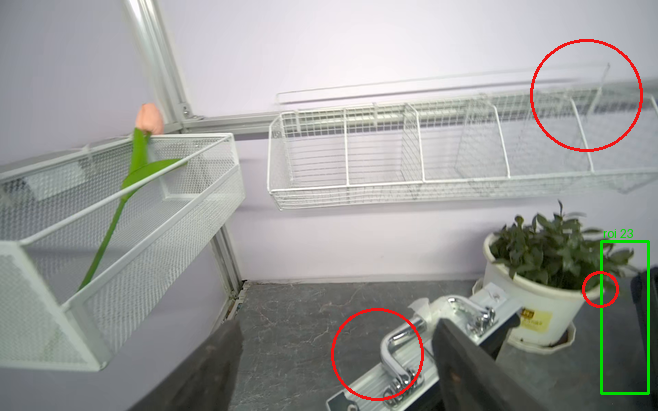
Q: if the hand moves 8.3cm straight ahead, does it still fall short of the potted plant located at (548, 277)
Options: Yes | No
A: Yes
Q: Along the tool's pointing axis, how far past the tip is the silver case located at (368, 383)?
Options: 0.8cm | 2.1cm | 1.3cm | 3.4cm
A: 3.4cm
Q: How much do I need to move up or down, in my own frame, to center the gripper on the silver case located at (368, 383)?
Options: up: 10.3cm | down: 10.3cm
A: down: 10.3cm
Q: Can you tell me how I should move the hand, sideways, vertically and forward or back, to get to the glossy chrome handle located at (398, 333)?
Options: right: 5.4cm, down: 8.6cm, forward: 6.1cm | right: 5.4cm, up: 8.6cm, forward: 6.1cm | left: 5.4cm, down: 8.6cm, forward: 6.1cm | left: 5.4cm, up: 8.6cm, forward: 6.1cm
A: right: 5.4cm, down: 8.6cm, forward: 6.1cm
